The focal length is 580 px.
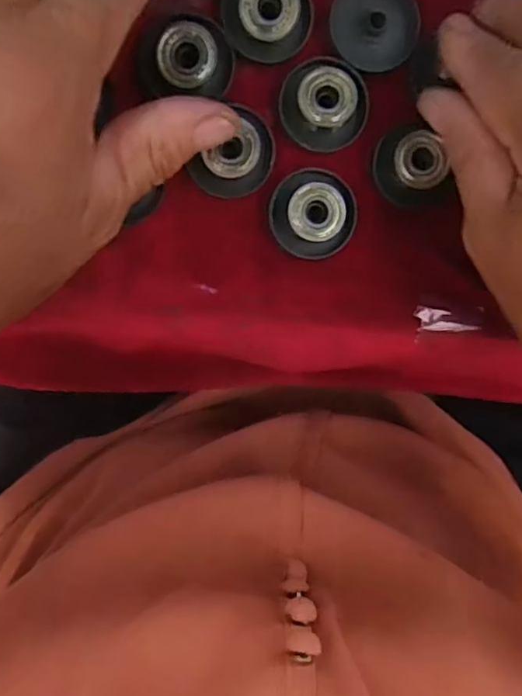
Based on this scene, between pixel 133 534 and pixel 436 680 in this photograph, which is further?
pixel 133 534

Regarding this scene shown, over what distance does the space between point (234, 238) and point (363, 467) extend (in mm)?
167

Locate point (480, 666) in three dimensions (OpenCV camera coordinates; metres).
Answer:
(0.078, 0.113, 0.207)

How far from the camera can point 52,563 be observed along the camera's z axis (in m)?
0.244

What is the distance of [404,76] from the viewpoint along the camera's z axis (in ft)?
0.718

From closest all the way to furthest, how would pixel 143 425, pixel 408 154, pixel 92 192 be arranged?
1. pixel 92 192
2. pixel 408 154
3. pixel 143 425

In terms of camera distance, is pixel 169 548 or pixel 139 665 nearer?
pixel 139 665

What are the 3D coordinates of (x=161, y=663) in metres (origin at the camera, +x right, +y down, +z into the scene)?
(-0.030, 0.097, 0.177)

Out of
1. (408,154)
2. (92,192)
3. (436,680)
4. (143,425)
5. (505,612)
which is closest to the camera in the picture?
(92,192)

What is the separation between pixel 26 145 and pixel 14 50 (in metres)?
0.022

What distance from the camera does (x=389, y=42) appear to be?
8.49 inches

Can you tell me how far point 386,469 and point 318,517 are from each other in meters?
0.091

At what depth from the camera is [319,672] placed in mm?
182

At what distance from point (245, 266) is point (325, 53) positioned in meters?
0.083

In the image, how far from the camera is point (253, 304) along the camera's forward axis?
231 millimetres

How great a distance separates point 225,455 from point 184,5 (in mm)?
202

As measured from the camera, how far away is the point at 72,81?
0.471ft

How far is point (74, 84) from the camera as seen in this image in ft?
0.474

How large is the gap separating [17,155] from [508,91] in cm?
14.2

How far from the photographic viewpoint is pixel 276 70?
215 mm

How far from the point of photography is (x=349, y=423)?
0.345m

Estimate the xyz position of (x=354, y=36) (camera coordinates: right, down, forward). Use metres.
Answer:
(0.034, -0.114, 0.214)
